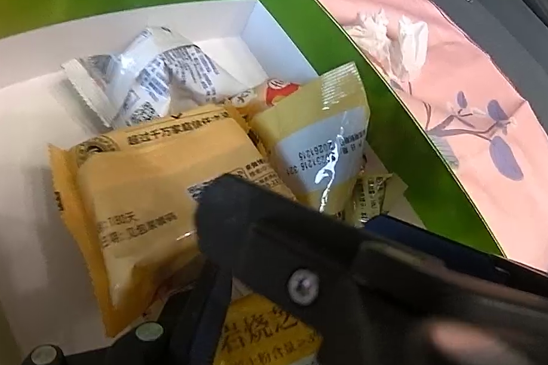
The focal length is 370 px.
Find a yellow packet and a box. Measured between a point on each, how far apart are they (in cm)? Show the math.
Yellow packet: at (312, 135), depth: about 14.0 cm
Box: at (6, 100), depth: about 15.2 cm
Offset in the image plane: about 16.8 cm
Depth offset = 15.2 - 14.0 = 1.2 cm
Total distance = sqrt(offset in the image plane^2 + depth offset^2) = sqrt(16.8^2 + 1.2^2) = 16.8 cm
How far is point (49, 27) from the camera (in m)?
0.15
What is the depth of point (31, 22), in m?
0.14
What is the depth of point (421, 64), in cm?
31.7
